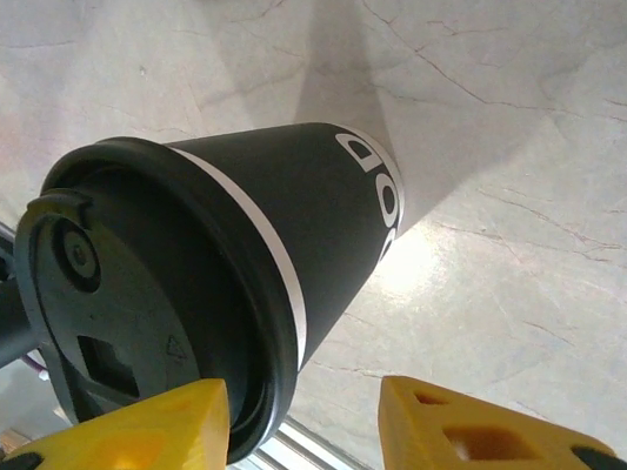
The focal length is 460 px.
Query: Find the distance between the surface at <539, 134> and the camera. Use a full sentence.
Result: The surface at <539, 134> has a depth from the camera of 15.6 centimeters.
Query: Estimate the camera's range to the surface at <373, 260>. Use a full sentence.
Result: In camera coordinates, the surface at <373, 260> has a depth of 15.7 centimeters.
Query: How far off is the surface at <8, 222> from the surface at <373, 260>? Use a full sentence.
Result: As the crow flies, the surface at <373, 260> to the surface at <8, 222> is 36.8 centimeters.
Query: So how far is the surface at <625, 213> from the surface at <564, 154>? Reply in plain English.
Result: Straight-line distance, the surface at <625, 213> to the surface at <564, 154>: 2.7 centimeters.
